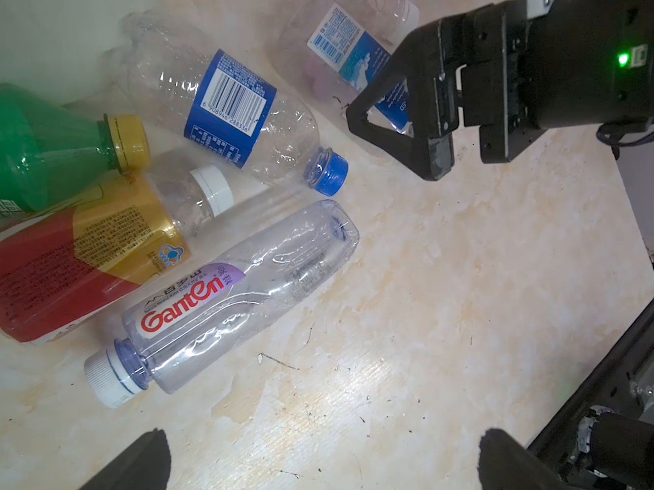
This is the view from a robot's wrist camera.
How far away from the fingertips is the Ganten bottle @ (232,298)? In inches, please.
4.8 inches
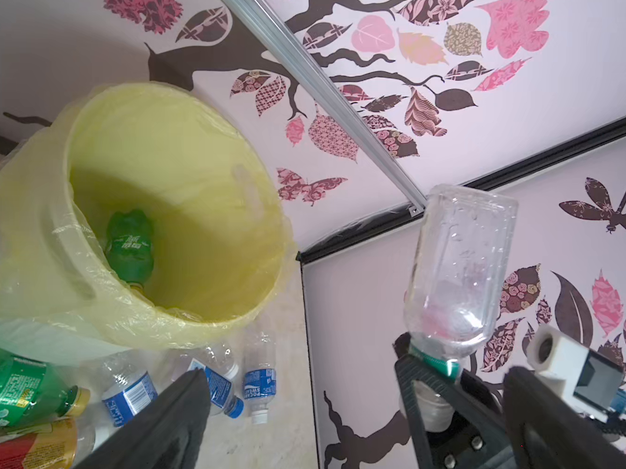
How far away from the fingertips is the bin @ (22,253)? In inches, please.
10.8 inches
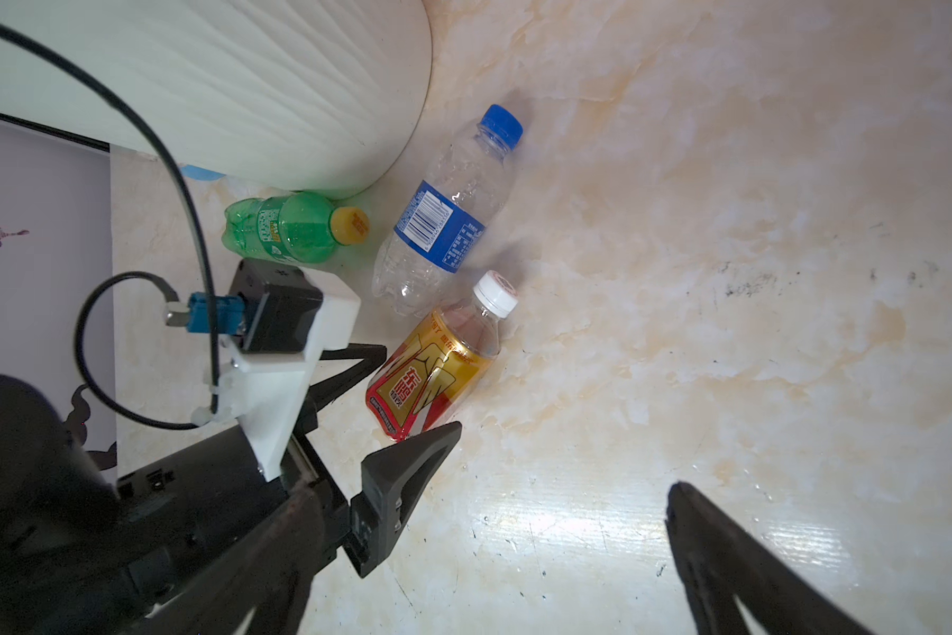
How far away from the fingertips is the blue-labelled bottle @ (440,232)? In inches, please.
7.5 inches
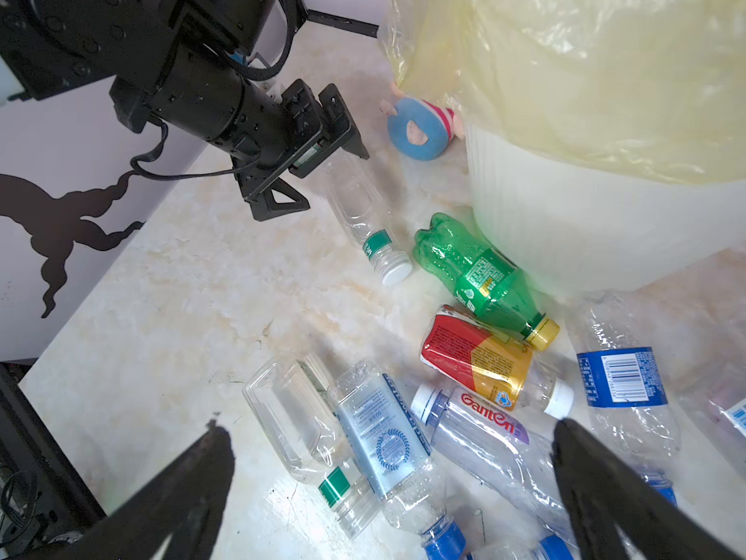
How far away from the fingertips is the green bottle @ (479,272)? In inches, please.
9.3 inches
